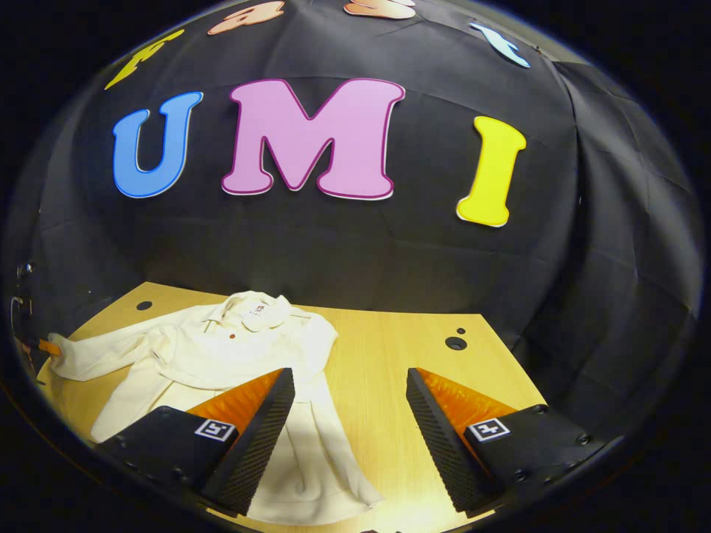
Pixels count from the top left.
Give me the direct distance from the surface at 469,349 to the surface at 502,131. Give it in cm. About 57.3 cm.
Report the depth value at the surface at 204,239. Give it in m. About 0.498 m.
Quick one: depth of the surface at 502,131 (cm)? About 37.7 cm.
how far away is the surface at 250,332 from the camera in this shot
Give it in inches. About 18.0 in.
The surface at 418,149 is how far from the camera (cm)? About 40.7 cm.
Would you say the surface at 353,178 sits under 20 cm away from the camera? No.
